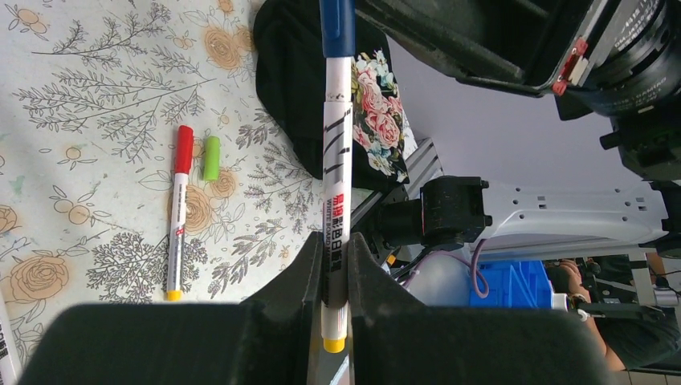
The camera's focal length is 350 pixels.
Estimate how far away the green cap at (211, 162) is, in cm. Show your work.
True size ≈ 4.1 cm
Edges: (211, 181), (213, 137)
Size in the image = sqrt((213 - 211)^2 + (181 - 137)^2) = 44 px
Depth = focal length * true size / size in the image = 350 * 4.1 / 44 = 32.6 cm
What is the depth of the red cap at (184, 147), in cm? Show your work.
True size ≈ 4.0 cm
Edges: (182, 172), (186, 126)
Size in the image = sqrt((186 - 182)^2 + (172 - 126)^2) = 46 px
Depth = focal length * true size / size in the image = 350 * 4.0 / 46 = 30.4 cm
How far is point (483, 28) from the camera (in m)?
0.127
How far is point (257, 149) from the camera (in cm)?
36.0
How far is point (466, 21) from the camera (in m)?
0.124
